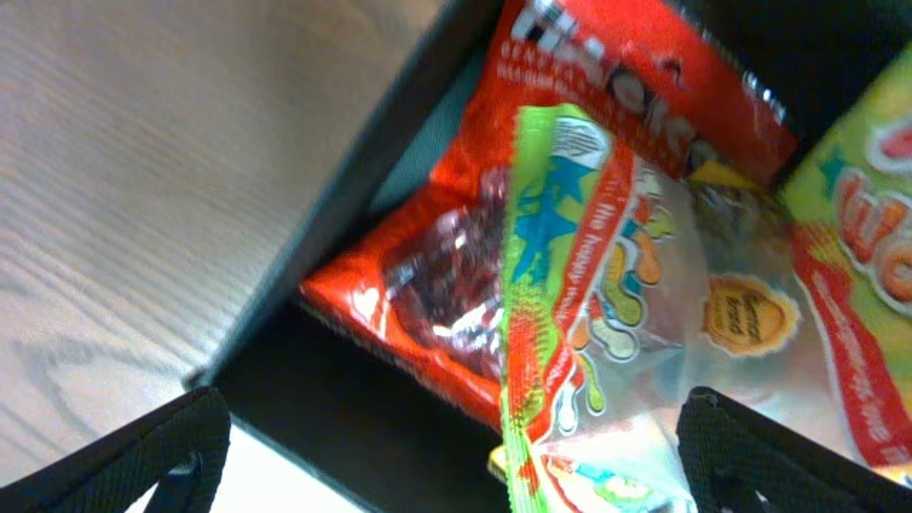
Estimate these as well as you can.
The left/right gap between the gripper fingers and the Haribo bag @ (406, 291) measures 16 millimetres to the left.
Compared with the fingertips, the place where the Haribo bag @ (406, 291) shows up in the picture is higher.
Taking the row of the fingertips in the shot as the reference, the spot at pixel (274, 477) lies below it.
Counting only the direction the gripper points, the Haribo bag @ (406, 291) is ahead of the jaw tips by 68 millimetres.
